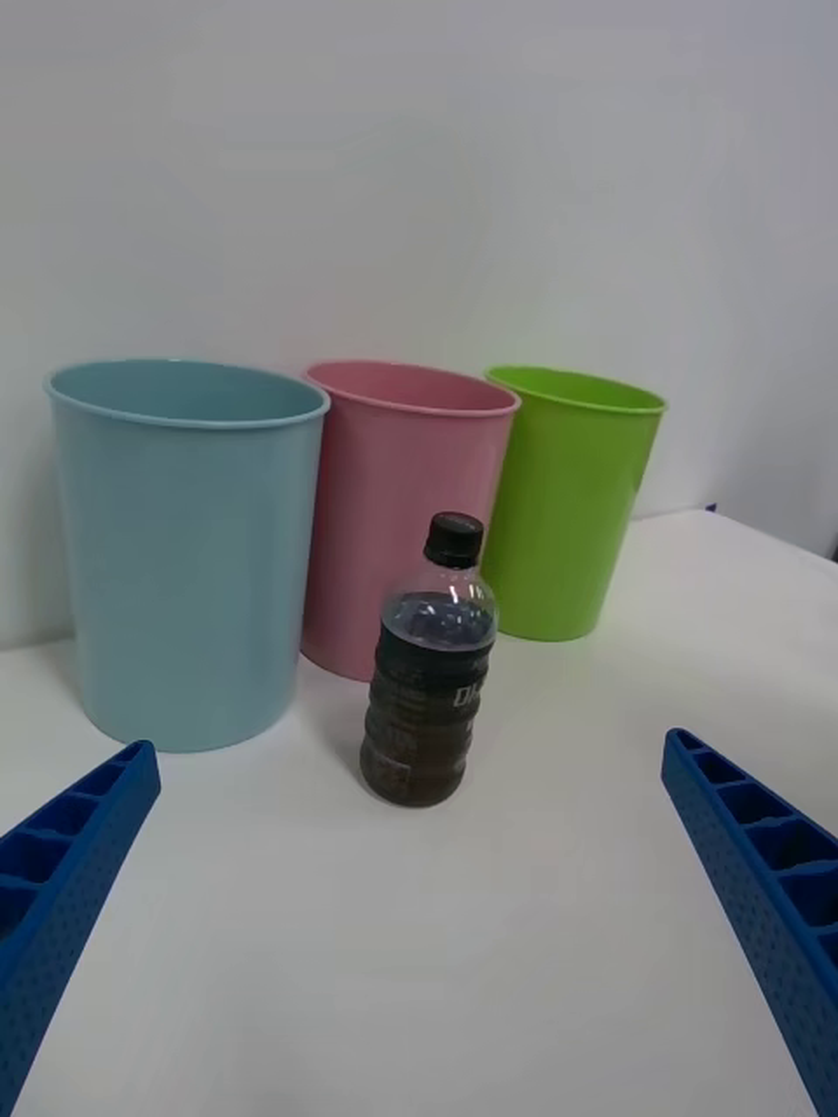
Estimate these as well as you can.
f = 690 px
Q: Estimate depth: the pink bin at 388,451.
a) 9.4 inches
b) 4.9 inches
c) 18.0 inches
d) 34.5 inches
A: c)
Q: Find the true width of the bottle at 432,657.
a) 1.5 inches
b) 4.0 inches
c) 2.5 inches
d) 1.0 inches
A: c)
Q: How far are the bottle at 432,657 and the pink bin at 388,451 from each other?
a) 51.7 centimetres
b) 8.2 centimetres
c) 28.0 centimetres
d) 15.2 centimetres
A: d)
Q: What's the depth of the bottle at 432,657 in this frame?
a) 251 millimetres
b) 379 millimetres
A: b)
